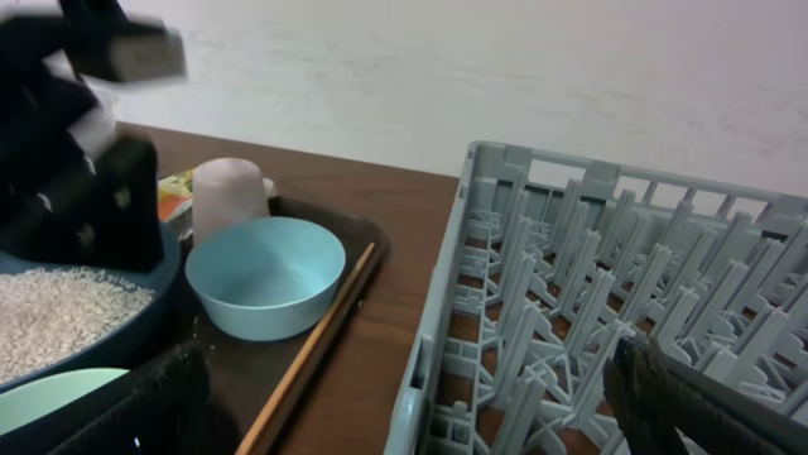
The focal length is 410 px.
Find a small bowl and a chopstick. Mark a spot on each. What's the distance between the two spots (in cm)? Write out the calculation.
Small bowl: pixel (265, 266), depth ~ 37.2 cm
Chopstick: pixel (265, 429), depth ~ 24.2 cm
Offset across the image ~ 9.4 cm
Depth offset = 37.2 - 24.2 = 13.0 cm
Distance = sqrt(offset across the image**2 + depth offset**2) = sqrt(9.4**2 + 13.0**2) = 16.0 cm
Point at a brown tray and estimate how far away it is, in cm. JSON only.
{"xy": [248, 364], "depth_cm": 28.3}
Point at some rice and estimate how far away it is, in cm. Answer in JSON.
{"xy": [63, 305], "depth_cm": 30.3}
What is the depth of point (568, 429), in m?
0.262
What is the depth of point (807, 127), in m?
0.503
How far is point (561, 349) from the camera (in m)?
0.305
